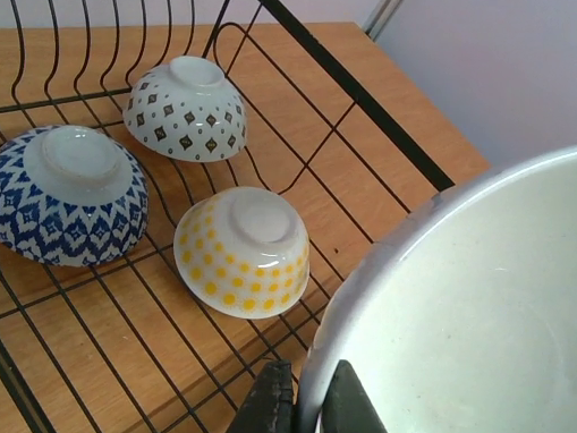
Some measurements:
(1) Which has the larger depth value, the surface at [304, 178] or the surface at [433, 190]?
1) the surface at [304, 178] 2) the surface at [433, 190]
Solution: 2
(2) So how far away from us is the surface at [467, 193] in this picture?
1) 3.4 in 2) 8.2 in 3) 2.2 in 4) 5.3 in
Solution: 1
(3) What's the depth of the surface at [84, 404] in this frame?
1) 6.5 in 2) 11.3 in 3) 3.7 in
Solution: 2
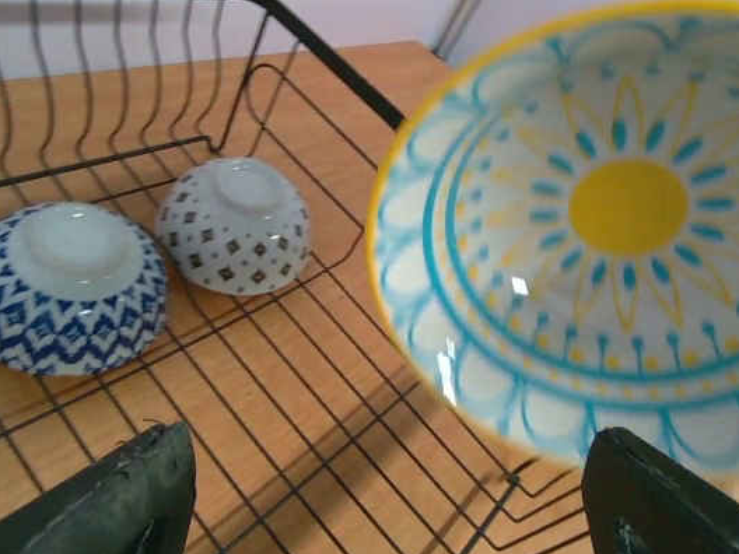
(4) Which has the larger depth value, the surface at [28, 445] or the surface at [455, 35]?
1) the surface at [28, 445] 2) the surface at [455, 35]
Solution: 2
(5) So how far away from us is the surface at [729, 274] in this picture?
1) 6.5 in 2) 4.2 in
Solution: 1
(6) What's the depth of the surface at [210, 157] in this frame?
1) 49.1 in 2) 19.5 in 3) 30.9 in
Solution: 2
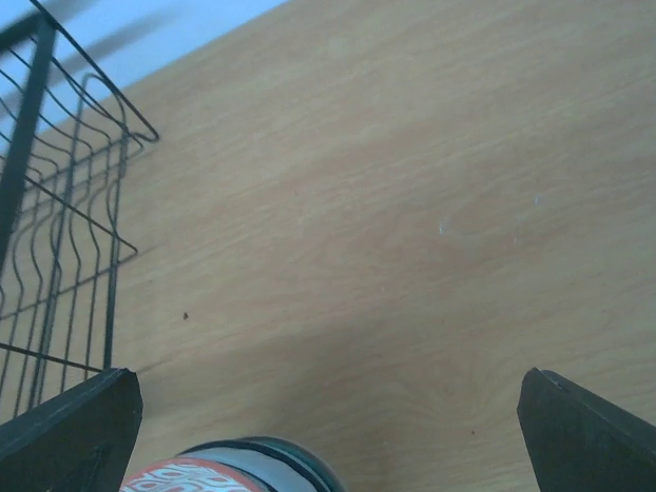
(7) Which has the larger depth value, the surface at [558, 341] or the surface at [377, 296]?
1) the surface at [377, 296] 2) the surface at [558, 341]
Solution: 1
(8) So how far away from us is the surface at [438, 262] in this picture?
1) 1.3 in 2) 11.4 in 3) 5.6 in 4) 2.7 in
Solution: 2
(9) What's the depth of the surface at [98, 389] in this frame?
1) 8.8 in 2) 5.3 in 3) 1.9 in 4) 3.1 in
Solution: 4
